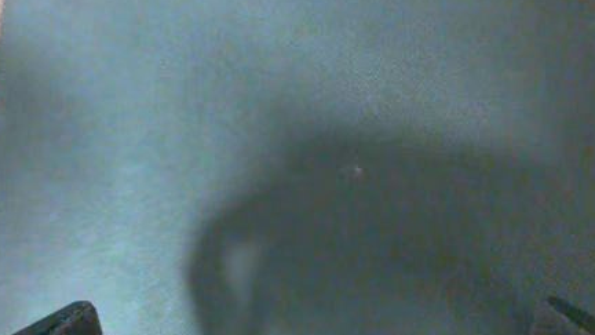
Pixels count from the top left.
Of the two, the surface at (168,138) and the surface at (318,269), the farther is the surface at (168,138).
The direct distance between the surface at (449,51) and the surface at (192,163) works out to 7.7 cm.
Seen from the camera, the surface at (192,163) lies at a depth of 13.2 cm.
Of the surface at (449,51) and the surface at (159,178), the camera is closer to the surface at (449,51).
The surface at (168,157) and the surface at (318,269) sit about 5.7 cm from each other.
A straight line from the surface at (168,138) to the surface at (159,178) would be 1.2 cm long.
